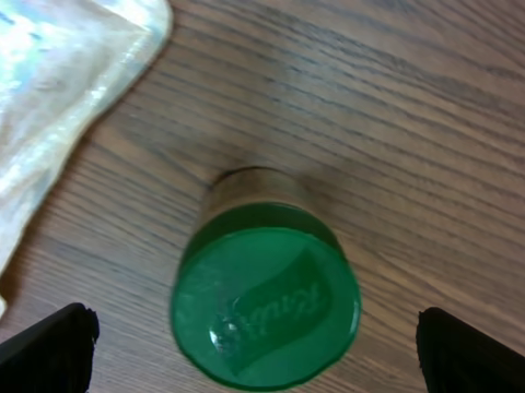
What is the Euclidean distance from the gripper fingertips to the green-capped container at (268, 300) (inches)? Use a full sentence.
The separation between the fingertips and the green-capped container measures 0.9 inches.
